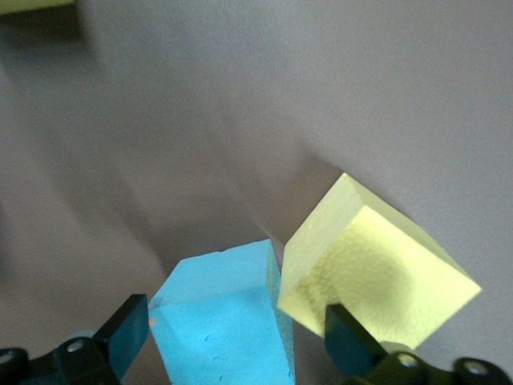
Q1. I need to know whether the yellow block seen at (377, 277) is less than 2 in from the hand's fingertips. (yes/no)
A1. no

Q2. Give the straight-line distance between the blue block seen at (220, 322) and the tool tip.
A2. 20 mm

